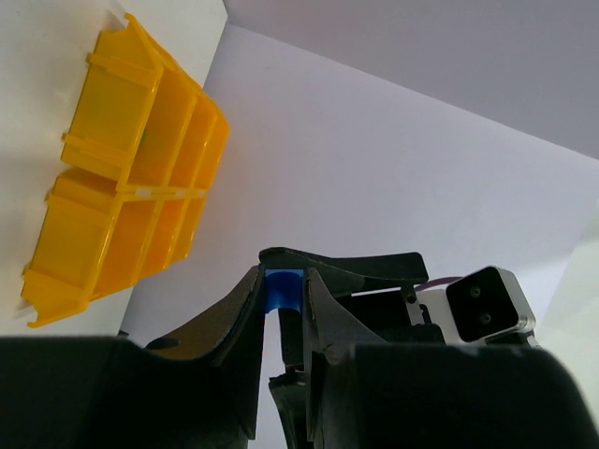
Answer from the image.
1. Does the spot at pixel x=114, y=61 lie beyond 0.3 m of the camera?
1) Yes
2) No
1
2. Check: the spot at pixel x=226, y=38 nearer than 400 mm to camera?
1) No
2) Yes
1
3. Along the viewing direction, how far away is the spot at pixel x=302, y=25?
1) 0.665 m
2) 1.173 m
1
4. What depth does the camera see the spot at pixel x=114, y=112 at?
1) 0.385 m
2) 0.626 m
1
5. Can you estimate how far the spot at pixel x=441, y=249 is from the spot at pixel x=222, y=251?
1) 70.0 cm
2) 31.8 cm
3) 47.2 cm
3
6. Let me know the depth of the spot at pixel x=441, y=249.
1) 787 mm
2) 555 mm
1
